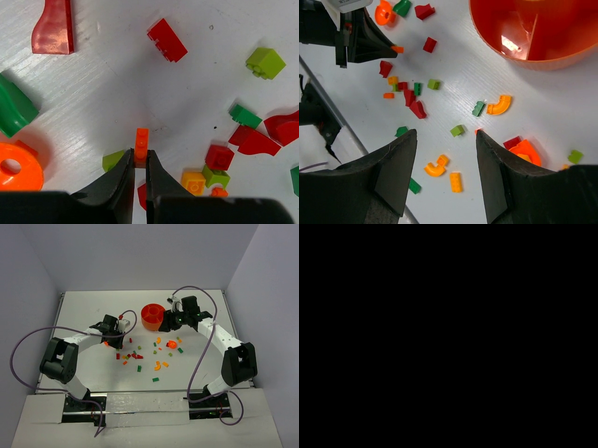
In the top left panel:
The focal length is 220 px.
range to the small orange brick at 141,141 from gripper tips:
0.016 metres
